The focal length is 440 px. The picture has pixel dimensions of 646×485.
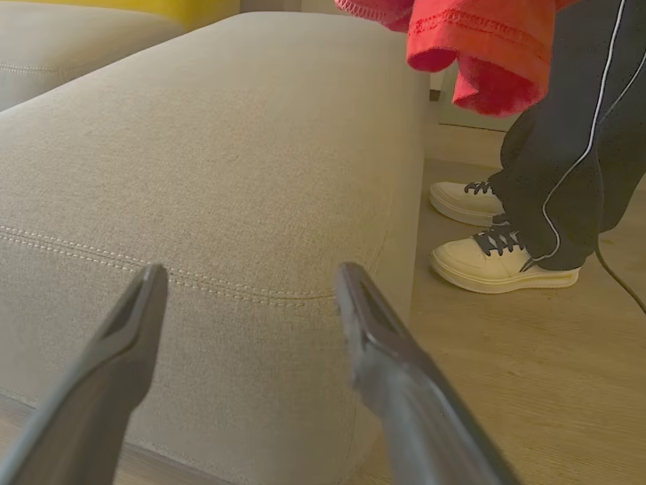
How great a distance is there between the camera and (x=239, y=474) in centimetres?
41.5

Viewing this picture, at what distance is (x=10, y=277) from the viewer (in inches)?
13.74

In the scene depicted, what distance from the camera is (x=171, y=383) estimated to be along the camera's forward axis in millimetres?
356

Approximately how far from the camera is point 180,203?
0.363 m

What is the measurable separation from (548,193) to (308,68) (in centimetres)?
45.5

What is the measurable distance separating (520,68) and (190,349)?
0.929 ft

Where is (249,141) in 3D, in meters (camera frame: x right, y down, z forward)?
(-0.076, -0.105, 0.441)

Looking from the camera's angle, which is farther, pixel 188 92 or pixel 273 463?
pixel 188 92

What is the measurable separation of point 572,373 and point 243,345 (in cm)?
64.0

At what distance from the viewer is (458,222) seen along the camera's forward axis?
105.0 centimetres

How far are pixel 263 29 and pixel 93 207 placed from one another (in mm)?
626

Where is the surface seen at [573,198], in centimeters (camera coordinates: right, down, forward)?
(40.5, -7.2, 75.8)

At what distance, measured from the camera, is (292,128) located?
47.5 centimetres

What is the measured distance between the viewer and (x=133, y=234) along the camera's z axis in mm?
341

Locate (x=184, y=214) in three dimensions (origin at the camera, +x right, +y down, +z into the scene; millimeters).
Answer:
(-117, -24, 355)

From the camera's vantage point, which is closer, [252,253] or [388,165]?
[252,253]

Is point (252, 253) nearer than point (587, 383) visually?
Yes

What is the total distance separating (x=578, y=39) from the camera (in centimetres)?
62.9

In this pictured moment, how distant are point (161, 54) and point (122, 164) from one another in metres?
0.363

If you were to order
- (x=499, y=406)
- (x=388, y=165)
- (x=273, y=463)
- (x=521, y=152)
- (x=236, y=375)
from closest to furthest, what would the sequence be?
1. (x=236, y=375)
2. (x=273, y=463)
3. (x=388, y=165)
4. (x=499, y=406)
5. (x=521, y=152)

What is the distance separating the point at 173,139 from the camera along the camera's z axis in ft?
1.412

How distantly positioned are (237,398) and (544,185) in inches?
25.66

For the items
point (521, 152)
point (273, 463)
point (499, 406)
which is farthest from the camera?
point (521, 152)
